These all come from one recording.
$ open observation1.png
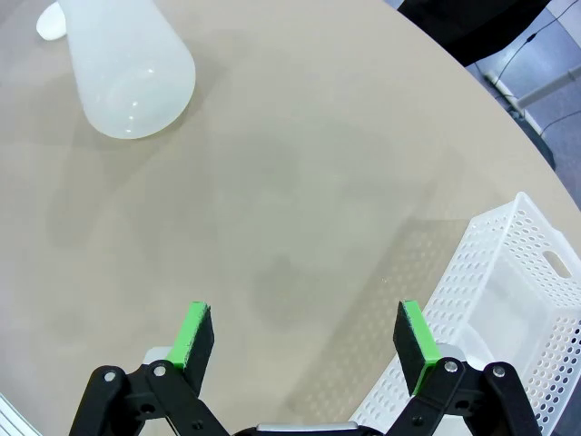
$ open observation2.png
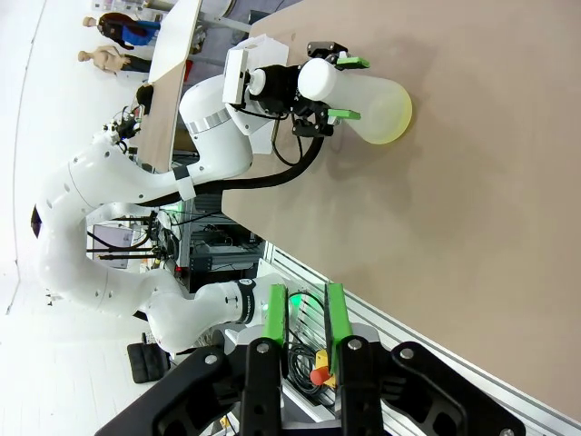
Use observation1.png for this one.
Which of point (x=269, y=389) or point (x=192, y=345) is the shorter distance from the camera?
point (x=192, y=345)

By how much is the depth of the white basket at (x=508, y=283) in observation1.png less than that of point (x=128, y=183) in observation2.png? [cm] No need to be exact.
19 cm

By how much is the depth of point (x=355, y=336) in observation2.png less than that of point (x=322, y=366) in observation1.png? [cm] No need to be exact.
15 cm

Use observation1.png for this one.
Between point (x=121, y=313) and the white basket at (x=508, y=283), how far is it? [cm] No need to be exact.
about 37 cm

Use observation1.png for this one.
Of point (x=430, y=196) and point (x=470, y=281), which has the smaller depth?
point (x=470, y=281)

